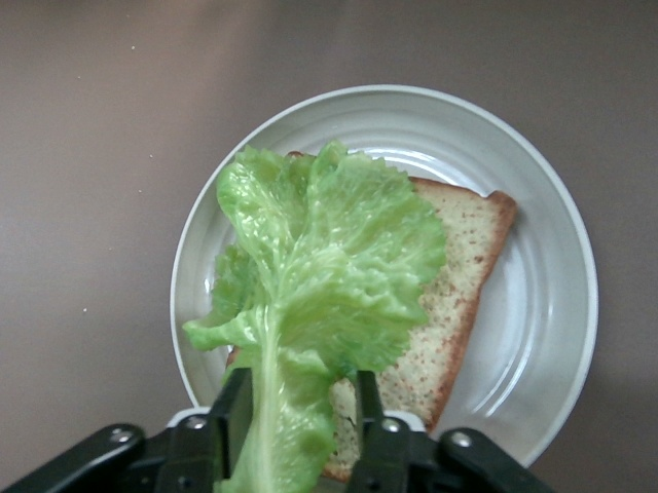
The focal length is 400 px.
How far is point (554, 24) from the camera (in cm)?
20.4
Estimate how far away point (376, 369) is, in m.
0.18
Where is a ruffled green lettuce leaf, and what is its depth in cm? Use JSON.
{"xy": [318, 258], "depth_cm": 16.9}
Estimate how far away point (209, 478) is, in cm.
8.7
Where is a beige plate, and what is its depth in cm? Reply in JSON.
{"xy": [555, 307], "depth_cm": 16.5}
